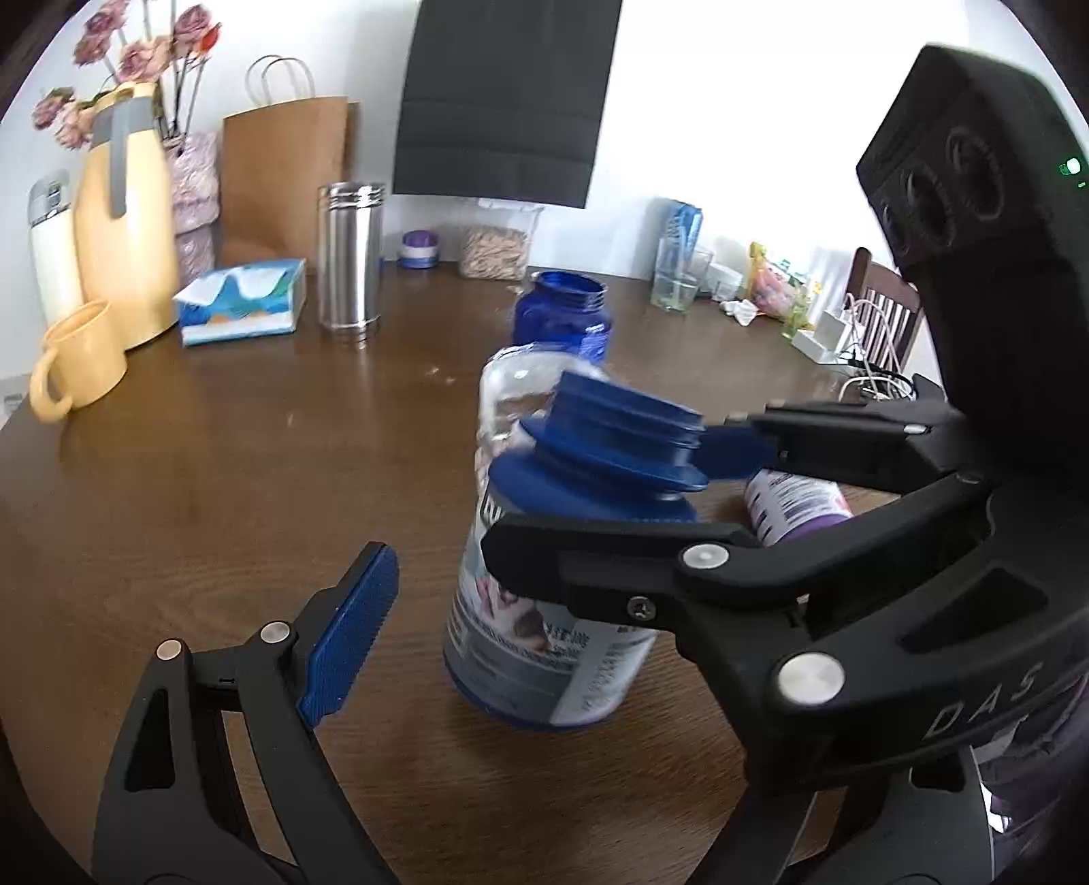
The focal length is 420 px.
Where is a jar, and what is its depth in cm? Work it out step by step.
Position in the image: (565, 308)
Edge pixels: (517, 303), (612, 323)
Apparent size = sqrt((612 - 517)**2 + (323 - 303)**2) = 97 px
Real size ~ 8.3 cm
Distance = focal length * real size / apparent size = 420 * 8.3 / 97 = 35.9 cm
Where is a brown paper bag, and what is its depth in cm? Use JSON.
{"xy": [285, 148], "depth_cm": 38.5}
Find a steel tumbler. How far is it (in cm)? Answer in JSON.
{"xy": [349, 207], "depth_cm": 29.0}
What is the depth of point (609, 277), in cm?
68.4
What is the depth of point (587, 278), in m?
0.358
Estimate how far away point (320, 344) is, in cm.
35.0
